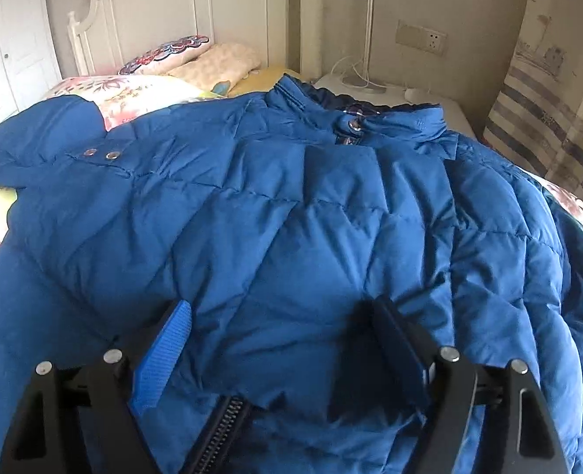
Give the pixel coordinates of the wall socket. -> [421, 39]
Depth check: which is nearer the camera, the spot at pixel [301, 164] or the spot at pixel [240, 284]? -> The spot at pixel [240, 284].
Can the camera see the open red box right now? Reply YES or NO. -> NO.
Give the depth of the spot at pixel [258, 114] relative to the camera. -> About 230mm.
